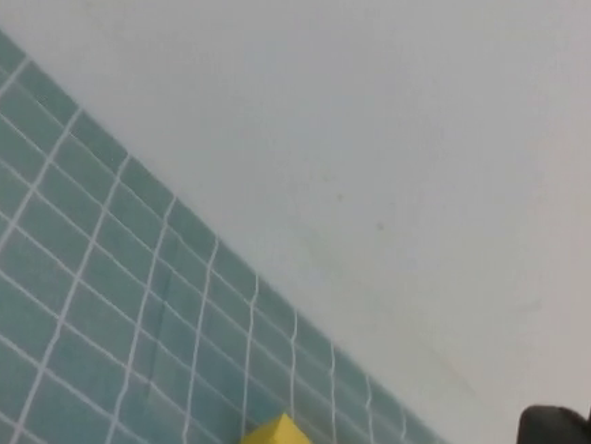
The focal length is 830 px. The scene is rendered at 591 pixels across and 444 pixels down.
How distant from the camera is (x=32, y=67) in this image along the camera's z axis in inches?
23.00

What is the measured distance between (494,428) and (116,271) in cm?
44.1

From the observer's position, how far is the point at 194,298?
577 mm

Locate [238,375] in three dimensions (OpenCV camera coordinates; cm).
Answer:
(-3.9, 10.5, 56.2)

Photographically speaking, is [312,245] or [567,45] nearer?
[567,45]

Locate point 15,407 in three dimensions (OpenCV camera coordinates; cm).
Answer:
(-13.0, 8.6, 38.0)

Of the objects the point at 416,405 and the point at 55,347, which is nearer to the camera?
the point at 55,347

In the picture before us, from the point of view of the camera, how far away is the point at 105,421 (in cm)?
42.3

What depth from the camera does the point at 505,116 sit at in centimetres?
62.4

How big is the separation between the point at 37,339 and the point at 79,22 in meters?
0.26

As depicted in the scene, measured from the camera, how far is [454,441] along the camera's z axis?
797mm

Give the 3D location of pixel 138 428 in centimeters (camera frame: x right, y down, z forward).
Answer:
(-8.4, 11.1, 43.9)

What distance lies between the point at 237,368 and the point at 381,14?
0.26 metres

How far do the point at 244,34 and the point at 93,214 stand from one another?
16.6 centimetres

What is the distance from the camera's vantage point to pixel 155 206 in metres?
0.61

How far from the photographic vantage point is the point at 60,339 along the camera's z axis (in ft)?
1.43

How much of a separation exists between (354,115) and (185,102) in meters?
0.12

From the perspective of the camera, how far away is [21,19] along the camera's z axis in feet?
1.89

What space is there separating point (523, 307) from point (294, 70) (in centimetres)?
29.2

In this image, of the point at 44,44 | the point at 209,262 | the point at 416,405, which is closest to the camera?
the point at 44,44

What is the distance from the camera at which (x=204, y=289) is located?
0.60m

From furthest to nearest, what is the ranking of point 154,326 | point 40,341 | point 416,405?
point 416,405
point 154,326
point 40,341

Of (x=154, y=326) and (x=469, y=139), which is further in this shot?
(x=469, y=139)
